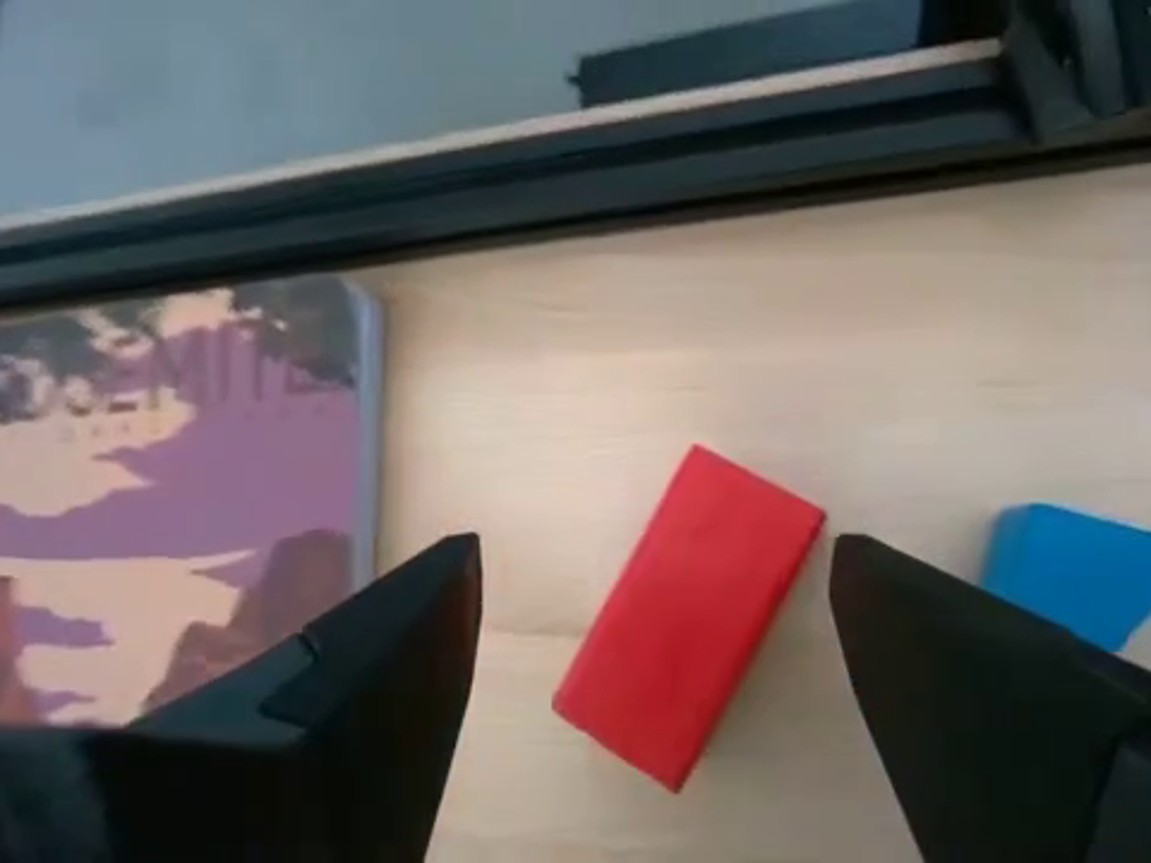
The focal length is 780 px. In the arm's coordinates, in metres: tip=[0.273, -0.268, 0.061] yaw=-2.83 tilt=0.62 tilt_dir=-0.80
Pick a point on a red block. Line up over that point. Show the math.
Red block: at (691, 610)
Where the gripper would land: (705, 561)
Error right in the picture ≈ -0.003 m
Error up in the picture ≈ -0.009 m
Picture right, in the arm's axes = (cos(yaw), sin(yaw)) = (cos(-2.83), sin(-2.83)) = (-0.952, -0.307)
Picture up, in the arm's axes = (-sin(yaw), cos(yaw)) = (0.307, -0.952)
Move = error right × picture right + error up × picture up = -0.003 × (-0.952, -0.307) + (-0.009) × (0.307, -0.952) = (0.000, 0.009) m
Target = tip + move = (0.273, -0.268) + (0.000, 0.009) = (0.273, -0.259) m
Distance to move = √(0.000² + 0.009²) = 0.009 m
Already lined up (within 0.02 m)? 0.009 < 0.02, so yes
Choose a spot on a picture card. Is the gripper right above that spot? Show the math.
Picture card: at (147, 490)
Where the gripper would land: (705, 561)
Error right in the picture ≈ -0.155 m
Error up in the picture ≈ 0.019 m
Picture right, in the arm's axes = (cos(yaw), sin(yaw)) = (cos(-2.83), sin(-2.83)) = (-0.952, -0.307)
Picture up, in the arm's axes = (-sin(yaw), cos(yaw)) = (0.307, -0.952)
Move = error right × picture right + error up × picture up = -0.155 × (-0.952, -0.307) + 0.019 × (0.307, -0.952) = (0.153, 0.029) m
Target = tip + move = (0.273, -0.268) + (0.153, 0.029) = (0.426, -0.239) m
Distance to move = √(0.153² + 0.029²) = 0.156 m
Lined up (within 0.02 m)? 0.156 ≥ 0.02, so no
